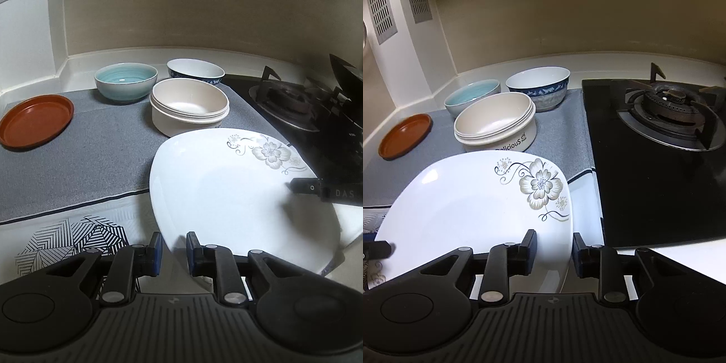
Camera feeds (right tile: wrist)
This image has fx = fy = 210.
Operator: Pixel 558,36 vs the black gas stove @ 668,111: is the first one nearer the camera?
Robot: no
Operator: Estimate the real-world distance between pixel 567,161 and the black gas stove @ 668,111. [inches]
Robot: 7.0 inches
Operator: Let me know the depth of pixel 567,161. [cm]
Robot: 23.4 centimeters
